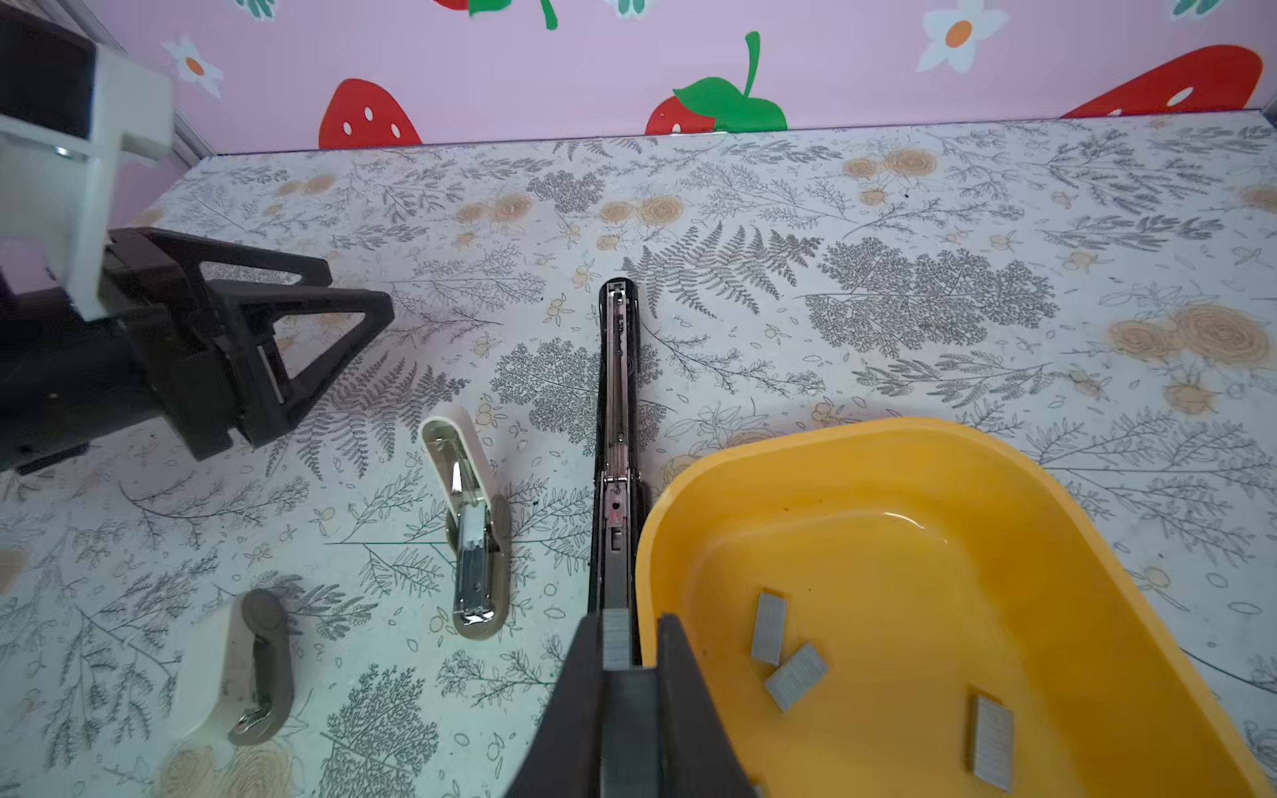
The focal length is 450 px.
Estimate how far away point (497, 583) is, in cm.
23.2
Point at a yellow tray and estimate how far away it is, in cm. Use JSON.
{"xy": [955, 583], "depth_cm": 20.8}
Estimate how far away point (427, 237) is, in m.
0.43
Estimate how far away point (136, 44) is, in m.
0.53
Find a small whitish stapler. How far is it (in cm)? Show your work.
Location: (449, 439)
Edges: (451, 403), (492, 634)
Span in pixels = √((492 − 451)² + (634 − 403)²) = 235 px
Real span ≈ 11.0 cm
Depth = focal length × real span ÷ span in pixels = 450 × 11.0 ÷ 235 = 21.1 cm
